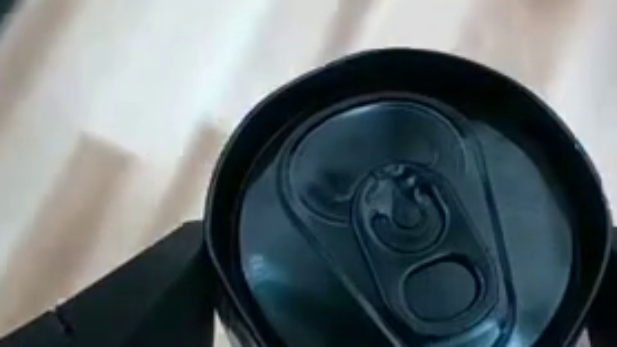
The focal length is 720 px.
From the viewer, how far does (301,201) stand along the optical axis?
10.0cm

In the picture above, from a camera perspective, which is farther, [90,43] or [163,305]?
[90,43]

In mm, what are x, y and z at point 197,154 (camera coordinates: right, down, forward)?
(-47, -8, 309)

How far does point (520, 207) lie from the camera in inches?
3.90

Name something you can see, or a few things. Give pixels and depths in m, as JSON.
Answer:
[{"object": "canned beverage", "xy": [404, 252], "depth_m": 0.095}]

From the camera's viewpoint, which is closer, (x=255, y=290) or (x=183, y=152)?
(x=255, y=290)

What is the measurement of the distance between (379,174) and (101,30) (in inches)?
9.84

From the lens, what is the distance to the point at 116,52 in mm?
317

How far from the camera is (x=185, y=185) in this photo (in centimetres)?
30.5

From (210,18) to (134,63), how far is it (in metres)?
0.04

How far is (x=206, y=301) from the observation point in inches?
3.80

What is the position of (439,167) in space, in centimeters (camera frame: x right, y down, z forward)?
(1.8, -0.1, 9.9)

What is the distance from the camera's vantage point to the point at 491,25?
0.34 meters

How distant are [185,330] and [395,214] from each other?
0.03 m

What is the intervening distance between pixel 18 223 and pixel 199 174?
2.90 inches

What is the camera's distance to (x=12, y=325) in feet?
0.93

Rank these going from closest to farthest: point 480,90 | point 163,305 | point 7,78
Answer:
1. point 163,305
2. point 480,90
3. point 7,78

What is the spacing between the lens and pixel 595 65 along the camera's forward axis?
337 mm
